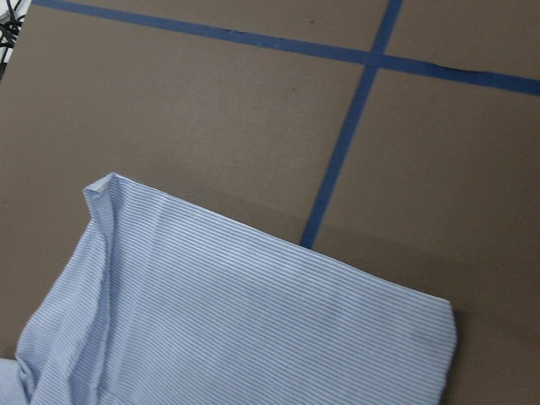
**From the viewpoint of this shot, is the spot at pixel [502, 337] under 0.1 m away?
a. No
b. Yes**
a.

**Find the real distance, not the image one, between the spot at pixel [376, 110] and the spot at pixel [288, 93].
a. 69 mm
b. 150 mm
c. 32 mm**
a.

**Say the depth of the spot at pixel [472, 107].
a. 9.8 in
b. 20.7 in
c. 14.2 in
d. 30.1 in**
a.

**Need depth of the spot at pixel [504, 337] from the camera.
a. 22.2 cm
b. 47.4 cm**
a.

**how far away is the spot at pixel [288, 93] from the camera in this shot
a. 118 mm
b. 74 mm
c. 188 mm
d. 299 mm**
d.

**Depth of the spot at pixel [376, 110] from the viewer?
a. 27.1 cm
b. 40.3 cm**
a.

